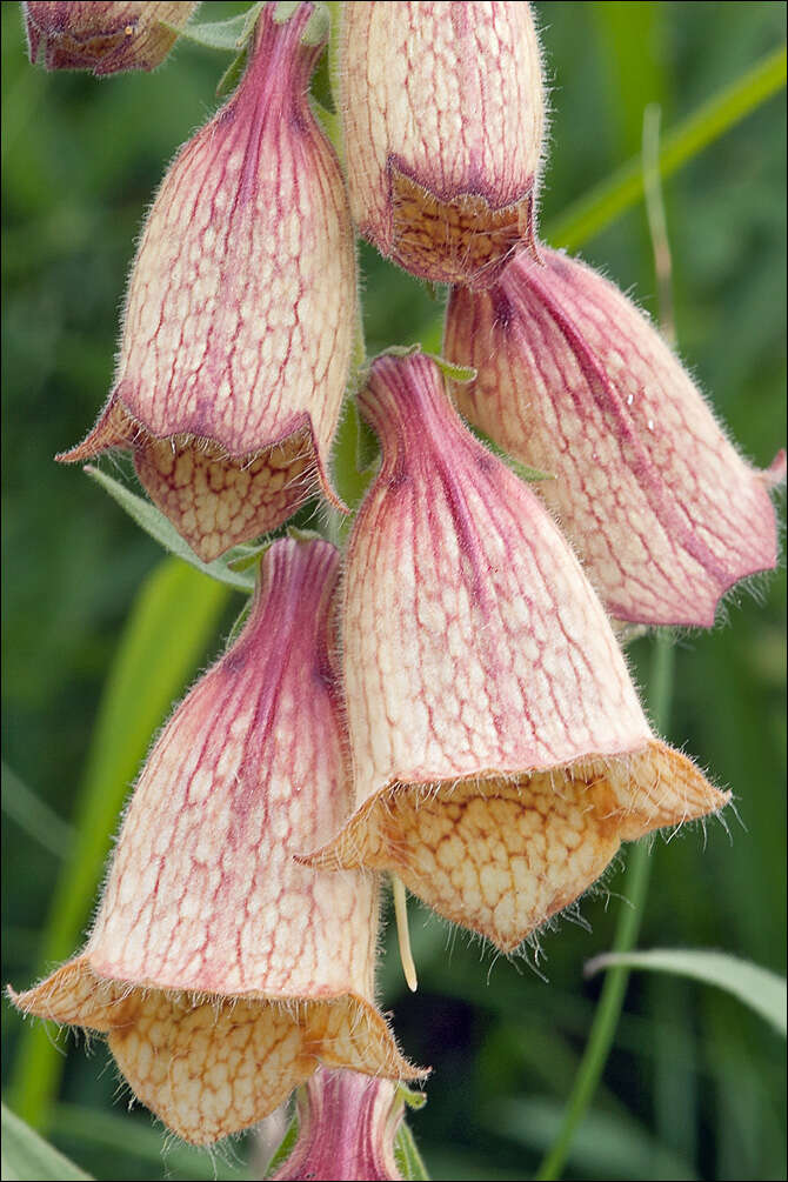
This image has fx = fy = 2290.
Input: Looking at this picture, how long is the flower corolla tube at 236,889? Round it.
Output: 0.04 m
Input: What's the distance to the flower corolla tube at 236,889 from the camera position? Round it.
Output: 0.16 m
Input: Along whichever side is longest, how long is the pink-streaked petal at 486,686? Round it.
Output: 0.04 m
